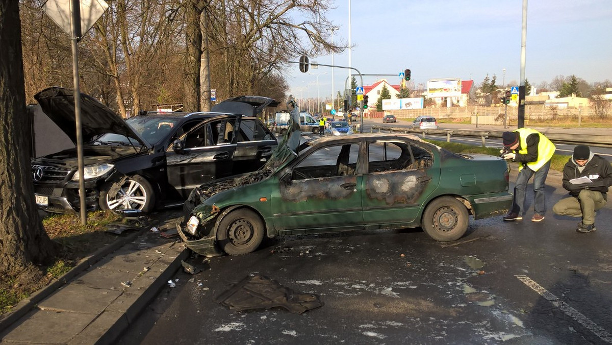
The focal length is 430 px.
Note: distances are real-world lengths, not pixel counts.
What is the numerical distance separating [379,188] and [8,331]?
425 centimetres

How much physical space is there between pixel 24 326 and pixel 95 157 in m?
4.01

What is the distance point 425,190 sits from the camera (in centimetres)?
590

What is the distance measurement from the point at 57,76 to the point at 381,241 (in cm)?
1947

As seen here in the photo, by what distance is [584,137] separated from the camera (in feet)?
62.8

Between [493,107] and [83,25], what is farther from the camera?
[493,107]

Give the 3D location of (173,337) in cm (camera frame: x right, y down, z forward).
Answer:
(-111, 137, 362)

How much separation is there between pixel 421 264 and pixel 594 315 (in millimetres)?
1827

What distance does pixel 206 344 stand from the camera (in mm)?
3471

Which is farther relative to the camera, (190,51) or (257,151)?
(190,51)

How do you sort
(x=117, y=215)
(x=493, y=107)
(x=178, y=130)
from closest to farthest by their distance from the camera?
(x=117, y=215) < (x=178, y=130) < (x=493, y=107)

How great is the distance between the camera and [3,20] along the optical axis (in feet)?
13.6

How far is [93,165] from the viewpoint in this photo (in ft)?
22.0

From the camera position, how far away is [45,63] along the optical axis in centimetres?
1717

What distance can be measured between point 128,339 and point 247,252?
2.26m

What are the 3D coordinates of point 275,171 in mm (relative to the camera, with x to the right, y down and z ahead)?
(-418, -17, 5887)

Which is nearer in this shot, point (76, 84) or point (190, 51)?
point (76, 84)

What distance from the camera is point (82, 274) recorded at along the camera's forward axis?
467cm

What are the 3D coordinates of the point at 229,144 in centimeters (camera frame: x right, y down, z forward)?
(-150, -56, 855)

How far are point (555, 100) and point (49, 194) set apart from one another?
81.8 metres

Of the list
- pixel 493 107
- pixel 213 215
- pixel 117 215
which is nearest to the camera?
pixel 213 215

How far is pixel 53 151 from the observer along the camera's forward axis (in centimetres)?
979

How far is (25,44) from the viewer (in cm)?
1434
